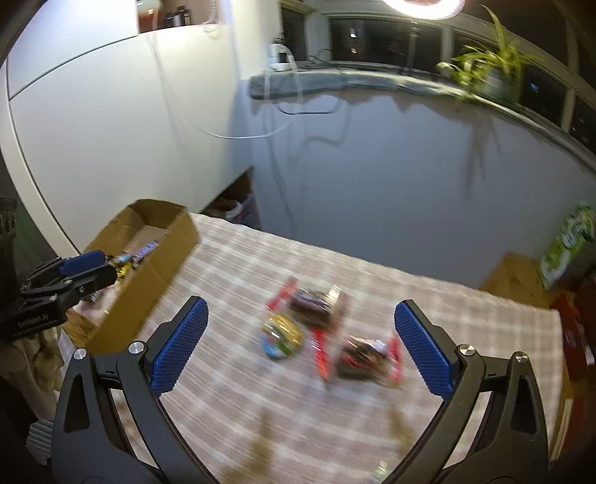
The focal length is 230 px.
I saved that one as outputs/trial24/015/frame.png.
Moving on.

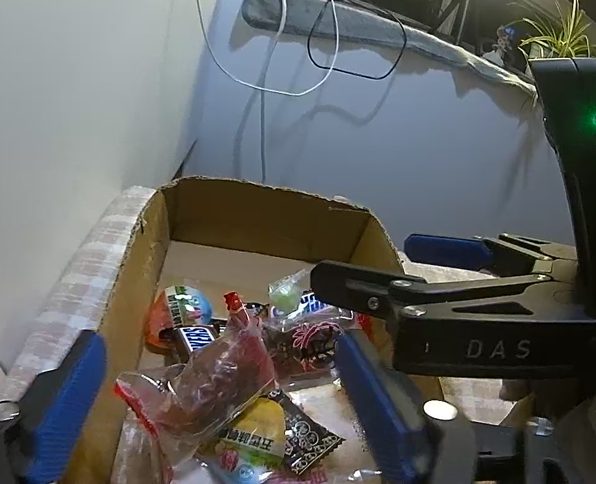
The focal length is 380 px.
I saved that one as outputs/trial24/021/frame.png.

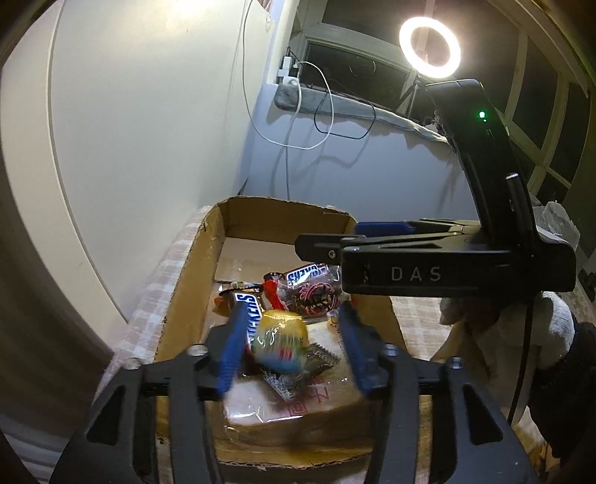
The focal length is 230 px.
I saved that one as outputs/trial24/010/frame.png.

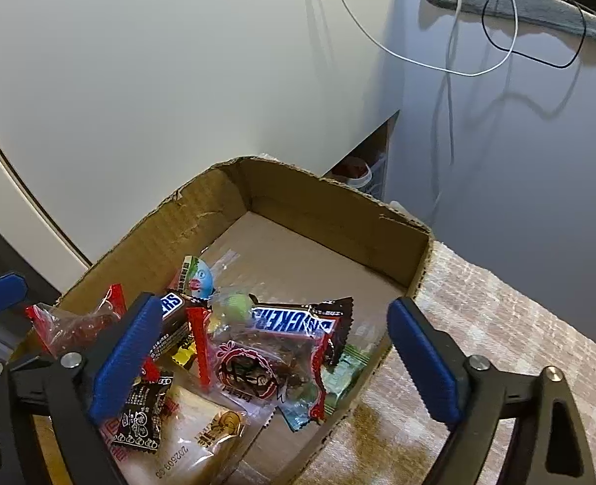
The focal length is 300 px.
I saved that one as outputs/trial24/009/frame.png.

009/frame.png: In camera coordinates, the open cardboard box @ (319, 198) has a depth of 20.7 centimeters.
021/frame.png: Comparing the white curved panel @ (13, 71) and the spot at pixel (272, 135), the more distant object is the spot at pixel (272, 135).
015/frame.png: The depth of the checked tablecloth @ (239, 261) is 30.8 centimeters.
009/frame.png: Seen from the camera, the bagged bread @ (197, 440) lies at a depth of 12.2 centimeters.
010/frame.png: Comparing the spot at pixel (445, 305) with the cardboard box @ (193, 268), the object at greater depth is the cardboard box @ (193, 268).
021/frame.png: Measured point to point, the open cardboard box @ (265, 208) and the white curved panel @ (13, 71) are 20.3 centimeters apart.
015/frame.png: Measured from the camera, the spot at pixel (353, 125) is 56.0 centimeters away.
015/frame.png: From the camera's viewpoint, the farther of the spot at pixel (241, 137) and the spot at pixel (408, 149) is the spot at pixel (241, 137).
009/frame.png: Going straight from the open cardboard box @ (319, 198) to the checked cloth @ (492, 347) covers 16.4 centimeters.
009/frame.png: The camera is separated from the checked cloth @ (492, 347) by 17.1 centimeters.
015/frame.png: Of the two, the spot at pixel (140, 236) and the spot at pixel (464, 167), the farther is the spot at pixel (464, 167).
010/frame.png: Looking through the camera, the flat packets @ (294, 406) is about 12.3 centimeters away.
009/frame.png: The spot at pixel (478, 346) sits 17.4 centimeters from the camera.
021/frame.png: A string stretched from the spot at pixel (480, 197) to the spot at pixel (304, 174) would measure 41.5 centimeters.
